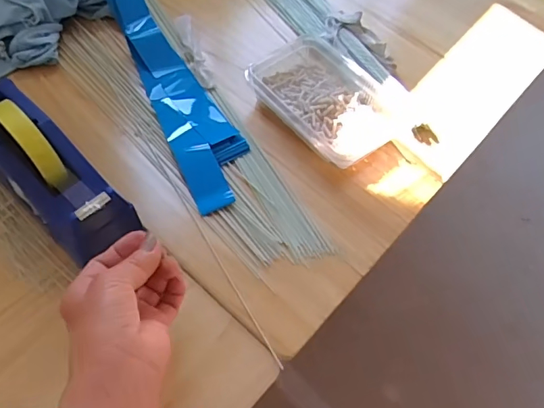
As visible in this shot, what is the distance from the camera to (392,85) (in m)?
0.598

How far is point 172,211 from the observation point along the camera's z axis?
504mm

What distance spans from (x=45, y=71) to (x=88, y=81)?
58 millimetres

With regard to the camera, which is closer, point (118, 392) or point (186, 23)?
point (118, 392)

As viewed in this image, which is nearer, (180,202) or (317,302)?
(317,302)

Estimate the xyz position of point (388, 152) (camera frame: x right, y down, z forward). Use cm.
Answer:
(13.9, -6.1, 56.6)

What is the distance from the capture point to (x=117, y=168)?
527 mm

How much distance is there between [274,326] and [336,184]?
0.182 meters

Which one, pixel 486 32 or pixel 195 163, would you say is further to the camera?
pixel 486 32

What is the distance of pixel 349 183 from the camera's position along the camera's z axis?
543 millimetres

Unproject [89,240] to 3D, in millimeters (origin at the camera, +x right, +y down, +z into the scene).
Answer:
(-159, 32, 410)

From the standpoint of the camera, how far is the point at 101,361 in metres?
0.273

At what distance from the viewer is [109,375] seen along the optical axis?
0.272 metres

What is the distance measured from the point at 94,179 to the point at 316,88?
28.4cm

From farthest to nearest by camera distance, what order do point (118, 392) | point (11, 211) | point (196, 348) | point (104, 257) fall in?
1. point (11, 211)
2. point (196, 348)
3. point (104, 257)
4. point (118, 392)

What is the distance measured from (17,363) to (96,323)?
197mm

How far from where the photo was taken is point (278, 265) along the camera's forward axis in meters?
0.481

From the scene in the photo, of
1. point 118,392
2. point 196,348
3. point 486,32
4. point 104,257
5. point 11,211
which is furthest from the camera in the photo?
point 486,32

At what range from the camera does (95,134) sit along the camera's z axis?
21.62 inches

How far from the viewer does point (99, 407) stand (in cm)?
26.1

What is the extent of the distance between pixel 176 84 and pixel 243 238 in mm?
229

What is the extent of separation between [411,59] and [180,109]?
321 mm

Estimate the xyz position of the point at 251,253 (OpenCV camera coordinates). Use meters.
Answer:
(-0.022, 0.051, 0.487)
